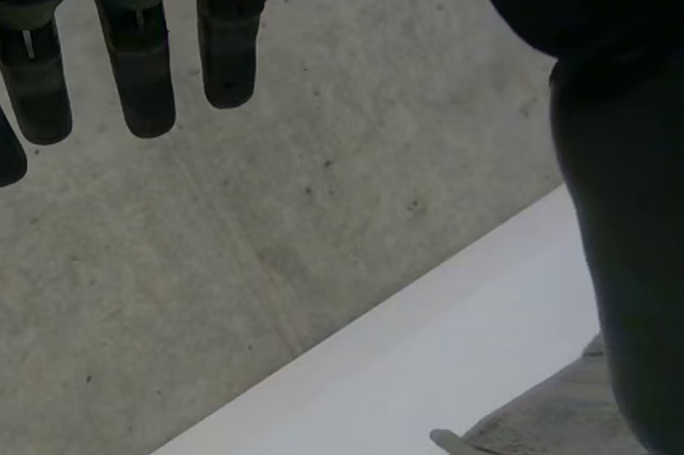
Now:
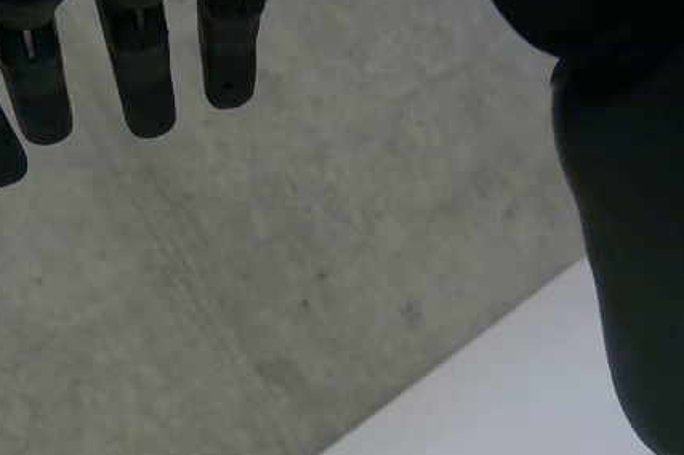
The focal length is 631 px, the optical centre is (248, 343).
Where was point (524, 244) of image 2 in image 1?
[537, 143]
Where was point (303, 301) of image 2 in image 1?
[307, 189]
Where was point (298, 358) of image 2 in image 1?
[300, 246]
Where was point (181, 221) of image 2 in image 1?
[185, 97]
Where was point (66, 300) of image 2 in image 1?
[64, 173]
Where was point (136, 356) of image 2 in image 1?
[136, 235]
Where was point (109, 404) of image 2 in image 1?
[107, 282]
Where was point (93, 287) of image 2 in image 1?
[93, 161]
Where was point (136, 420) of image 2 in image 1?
[134, 300]
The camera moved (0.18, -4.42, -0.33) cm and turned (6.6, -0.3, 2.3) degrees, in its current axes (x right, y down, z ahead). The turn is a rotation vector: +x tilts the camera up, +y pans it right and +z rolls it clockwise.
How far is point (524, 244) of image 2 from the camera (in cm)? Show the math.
In image 1: (537, 143)
Lens distortion: small
With the camera's turn undone = (537, 143) rotated by (-6.6, 0.3, -2.3) degrees = (526, 209)
Disparity in y = 209 - 244 = -35 px
Pixels from centre = 209 - 343 = -134 px
Depth = (focal length * move down - pixels from centre * move ahead) / disparity = (631 * (-4.42) - (-134) * (-0.33)) / (-35) = (-2789.02 - 44.22) / (-35) = -2833.24 / (-35) = 80.9 cm
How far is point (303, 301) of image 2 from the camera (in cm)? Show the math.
In image 1: (307, 189)
Lens distortion: small
With the camera's turn undone = (307, 189) rotated by (-6.6, 0.3, -2.3) degrees = (304, 262)
Disparity in y = 262 - 301 = -39 px
Pixels from centre = 262 - 343 = -81 px
Depth = (focal length * move down - pixels from centre * move ahead) / disparity = (631 * (-4.42) - (-81) * (-0.33)) / (-39) = (-2789.02 - 26.73) / (-39) = -2815.75 / (-39) = 72.2 cm
